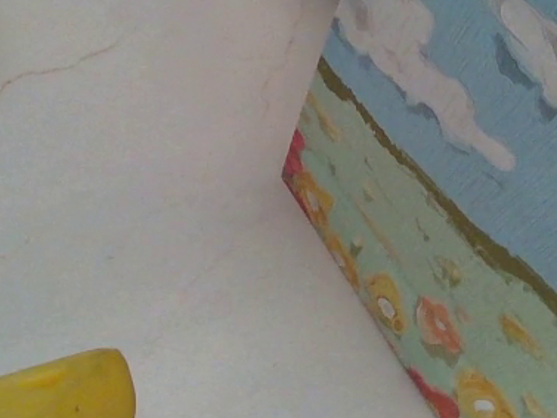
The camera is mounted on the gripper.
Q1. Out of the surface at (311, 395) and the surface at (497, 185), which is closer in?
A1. The surface at (497, 185)

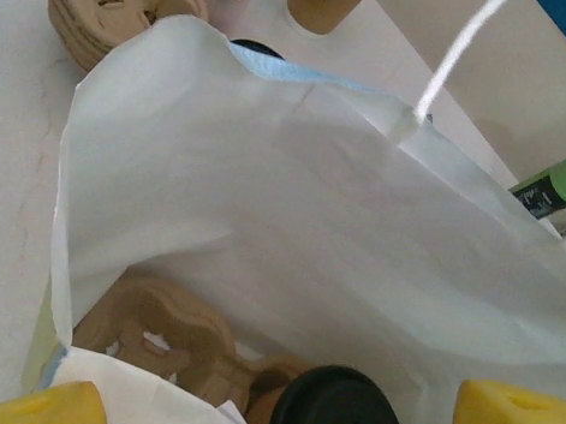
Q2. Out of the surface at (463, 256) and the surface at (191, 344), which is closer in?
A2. The surface at (463, 256)

